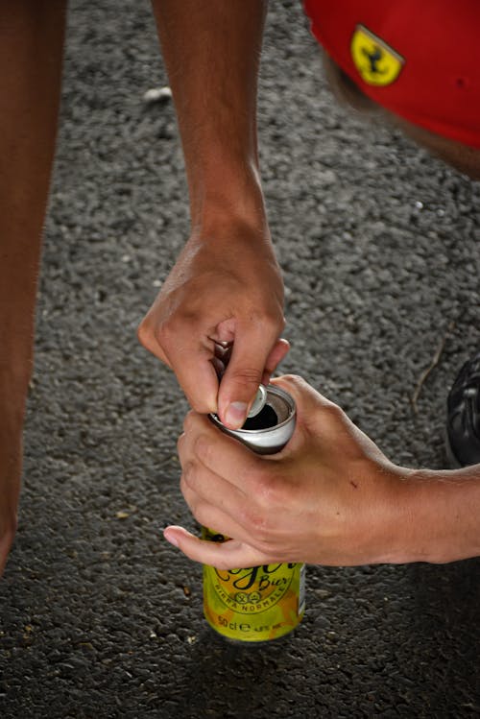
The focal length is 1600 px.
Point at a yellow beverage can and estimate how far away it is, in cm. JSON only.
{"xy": [260, 585], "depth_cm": 99.3}
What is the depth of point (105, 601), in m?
1.08
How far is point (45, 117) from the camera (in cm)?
107.1
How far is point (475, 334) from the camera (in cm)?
129.1
